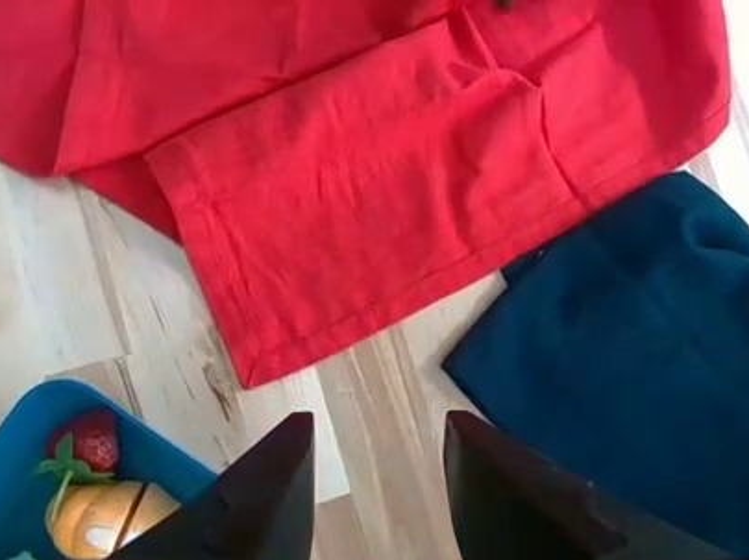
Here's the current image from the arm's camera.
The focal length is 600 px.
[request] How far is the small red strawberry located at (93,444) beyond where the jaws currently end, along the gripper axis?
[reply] Approximately 13.5 centimetres
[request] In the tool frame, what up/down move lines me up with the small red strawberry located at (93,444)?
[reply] 8.4 centimetres down
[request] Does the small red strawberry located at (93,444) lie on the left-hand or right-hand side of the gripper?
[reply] Left
